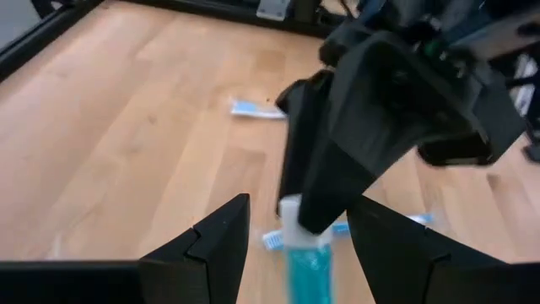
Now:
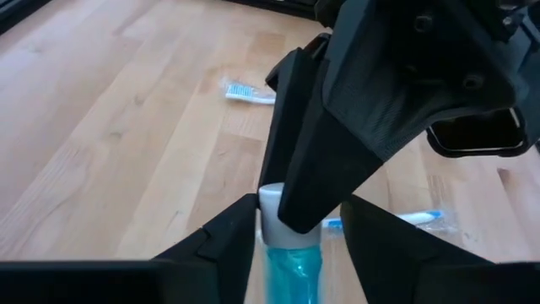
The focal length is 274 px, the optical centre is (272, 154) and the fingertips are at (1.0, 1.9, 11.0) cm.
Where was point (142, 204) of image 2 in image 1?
[158, 212]
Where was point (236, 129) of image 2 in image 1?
[242, 143]
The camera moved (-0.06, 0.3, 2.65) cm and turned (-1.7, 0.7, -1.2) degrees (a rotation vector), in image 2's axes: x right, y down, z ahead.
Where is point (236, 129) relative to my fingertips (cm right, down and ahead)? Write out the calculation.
In image 1: (242, 143)
Lens distortion: small
Without the rotation = (242, 143) rotated by (1.7, -0.7, 1.2) degrees = (239, 134)
Parallax in y = 134 - 129 = 5 px, too small to triangulate
Depth by eye: about 30.2 cm
Right of the camera = (x - centre x) * depth / focal length = (236 - 272) * 30.2 / 274 = -4.0 cm
Down from the camera = (y - centre y) * depth / focal length = (129 - 154) * 30.2 / 274 = -2.8 cm
Offset = (right, down, depth) - fingertips = (-4.0, -2.8, 30.2) - (1.0, 1.9, 11.0) = (-5.0, -4.7, 19.2) cm
Between the fingers? no
